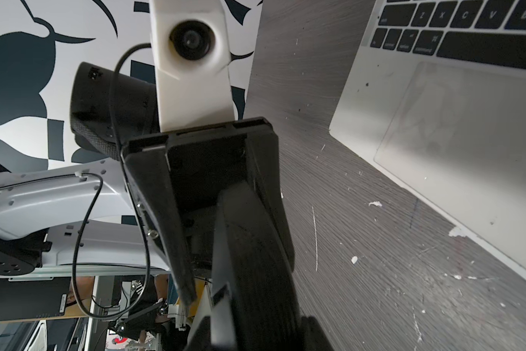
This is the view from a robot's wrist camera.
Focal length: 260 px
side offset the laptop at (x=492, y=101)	14.5 cm to the right
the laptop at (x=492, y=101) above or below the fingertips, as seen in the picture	above
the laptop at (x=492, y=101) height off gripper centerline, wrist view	5.8 cm up
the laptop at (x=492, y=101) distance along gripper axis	10.6 cm
